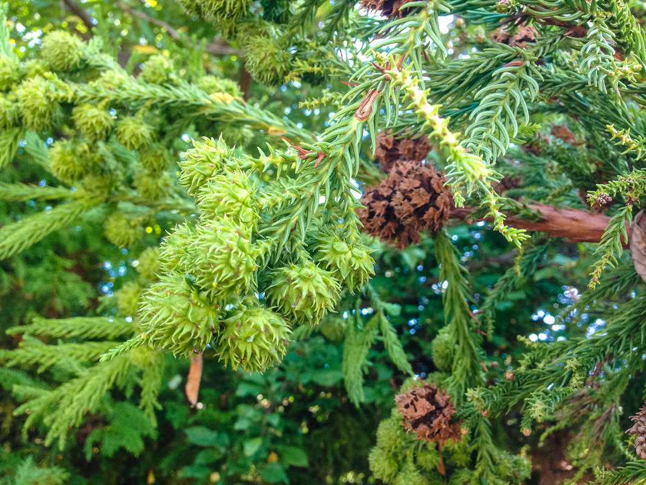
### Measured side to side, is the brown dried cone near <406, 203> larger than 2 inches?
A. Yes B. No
B.

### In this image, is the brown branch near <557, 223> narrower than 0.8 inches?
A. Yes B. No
A.

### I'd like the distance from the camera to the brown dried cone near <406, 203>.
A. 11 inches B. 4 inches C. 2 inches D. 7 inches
D.

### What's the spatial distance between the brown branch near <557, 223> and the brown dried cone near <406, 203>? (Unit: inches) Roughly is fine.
2 inches

